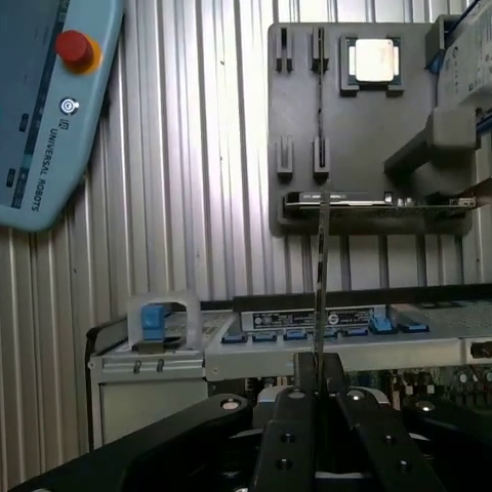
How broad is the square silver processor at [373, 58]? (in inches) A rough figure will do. 2 inches.
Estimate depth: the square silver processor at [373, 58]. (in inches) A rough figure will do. 16 inches.
